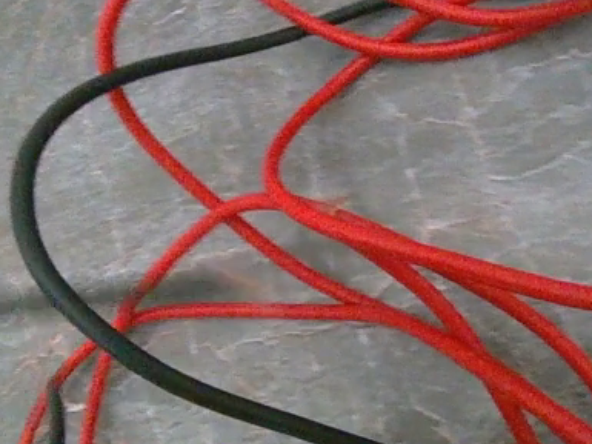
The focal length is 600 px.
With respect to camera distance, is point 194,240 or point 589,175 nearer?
point 589,175

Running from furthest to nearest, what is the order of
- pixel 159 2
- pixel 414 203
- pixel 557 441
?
pixel 159 2
pixel 414 203
pixel 557 441

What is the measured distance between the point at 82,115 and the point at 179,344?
73 millimetres

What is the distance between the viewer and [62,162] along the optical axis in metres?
0.172

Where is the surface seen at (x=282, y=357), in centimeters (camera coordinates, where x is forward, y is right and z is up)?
(12.7, -0.3, -2.9)

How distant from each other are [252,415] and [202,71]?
88 mm

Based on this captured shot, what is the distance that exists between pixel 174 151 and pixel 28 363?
0.070 metres

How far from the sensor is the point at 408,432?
110 mm

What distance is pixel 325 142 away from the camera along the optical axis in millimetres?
131

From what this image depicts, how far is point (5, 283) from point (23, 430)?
0.042m

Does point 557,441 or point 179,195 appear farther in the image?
point 179,195

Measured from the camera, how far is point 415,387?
11.1cm

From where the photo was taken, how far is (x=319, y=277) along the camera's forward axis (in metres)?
0.122

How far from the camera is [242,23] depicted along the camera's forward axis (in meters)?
0.149

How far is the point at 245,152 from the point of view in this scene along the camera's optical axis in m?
0.141

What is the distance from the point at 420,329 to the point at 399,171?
0.032 metres

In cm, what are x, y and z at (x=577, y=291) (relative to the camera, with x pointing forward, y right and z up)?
(8.5, 4.2, -1.0)

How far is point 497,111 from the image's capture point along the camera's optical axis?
0.114 metres

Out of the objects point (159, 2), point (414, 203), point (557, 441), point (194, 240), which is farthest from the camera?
point (159, 2)

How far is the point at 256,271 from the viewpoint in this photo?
0.134 meters

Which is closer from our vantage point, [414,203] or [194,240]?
[414,203]

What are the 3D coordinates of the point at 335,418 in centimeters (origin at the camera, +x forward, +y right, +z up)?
(11.8, 0.8, -3.9)
